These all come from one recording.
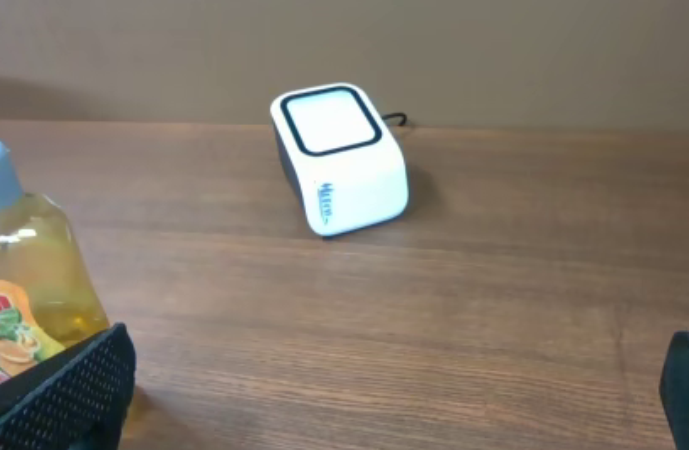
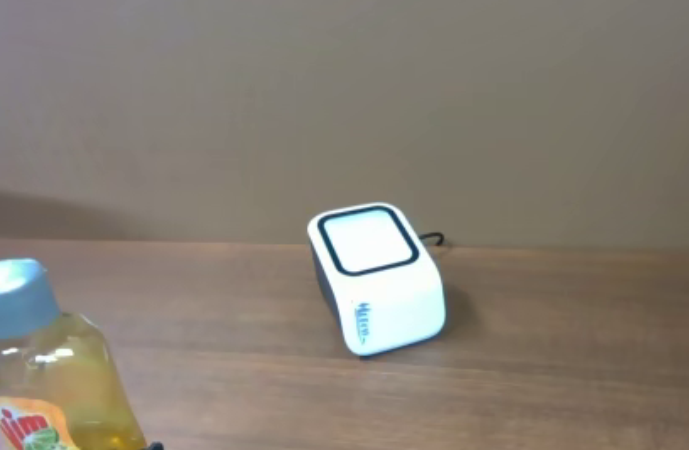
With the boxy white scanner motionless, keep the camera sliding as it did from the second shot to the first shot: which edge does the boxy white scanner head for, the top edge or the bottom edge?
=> the top edge
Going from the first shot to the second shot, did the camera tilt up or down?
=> up
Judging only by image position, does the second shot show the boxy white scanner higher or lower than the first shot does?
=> lower
